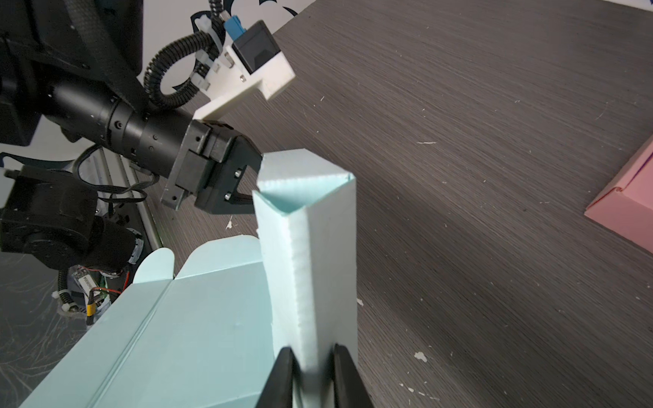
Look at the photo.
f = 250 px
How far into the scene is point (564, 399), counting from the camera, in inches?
8.1 in
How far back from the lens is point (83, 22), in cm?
13.4 cm
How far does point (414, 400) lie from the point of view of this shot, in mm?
225 mm
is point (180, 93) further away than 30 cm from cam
no
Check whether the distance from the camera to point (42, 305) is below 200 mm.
no
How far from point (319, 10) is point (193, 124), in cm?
53.8 cm
